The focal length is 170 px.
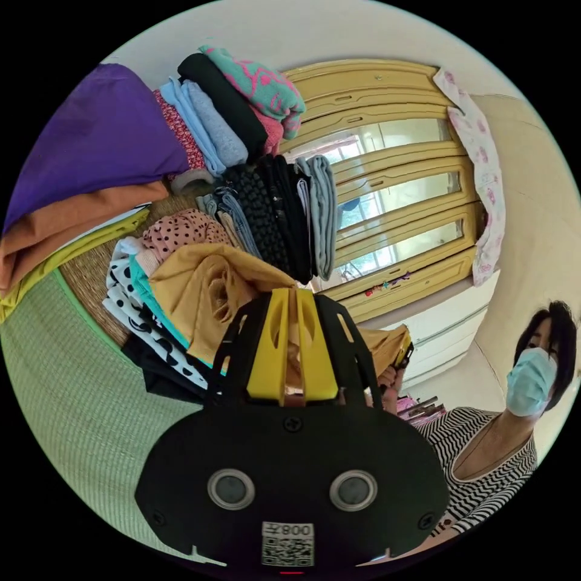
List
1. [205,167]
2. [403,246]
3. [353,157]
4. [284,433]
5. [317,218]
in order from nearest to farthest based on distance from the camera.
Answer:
[284,433] → [205,167] → [317,218] → [353,157] → [403,246]

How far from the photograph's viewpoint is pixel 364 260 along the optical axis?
1149mm

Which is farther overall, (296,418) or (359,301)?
(359,301)

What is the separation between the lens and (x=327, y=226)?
1.533 ft

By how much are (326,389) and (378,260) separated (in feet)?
4.238

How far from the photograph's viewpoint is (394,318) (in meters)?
1.409

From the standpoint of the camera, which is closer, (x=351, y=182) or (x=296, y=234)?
(x=296, y=234)

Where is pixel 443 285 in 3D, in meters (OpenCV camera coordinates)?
(1.399, -0.105, 1.199)

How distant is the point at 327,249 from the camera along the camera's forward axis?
1.674 ft

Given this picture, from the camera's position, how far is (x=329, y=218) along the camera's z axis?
17.56 inches

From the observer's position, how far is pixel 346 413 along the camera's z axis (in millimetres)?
49

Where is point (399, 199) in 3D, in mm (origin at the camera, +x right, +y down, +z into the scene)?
(689, -626, 860)

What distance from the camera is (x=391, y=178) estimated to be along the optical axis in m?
0.740

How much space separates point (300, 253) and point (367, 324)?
125.1cm

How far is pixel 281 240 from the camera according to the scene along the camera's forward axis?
0.456 meters

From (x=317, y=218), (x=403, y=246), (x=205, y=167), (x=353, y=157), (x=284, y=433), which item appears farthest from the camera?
(x=403, y=246)

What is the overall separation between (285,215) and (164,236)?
0.323 metres

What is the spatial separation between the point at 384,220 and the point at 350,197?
0.287 m

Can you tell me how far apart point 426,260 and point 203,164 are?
1.497 metres

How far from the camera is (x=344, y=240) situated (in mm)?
1026

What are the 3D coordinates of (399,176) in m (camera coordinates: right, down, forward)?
(0.619, -0.699, 0.724)

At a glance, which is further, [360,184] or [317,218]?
[360,184]

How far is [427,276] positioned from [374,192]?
85.3 centimetres
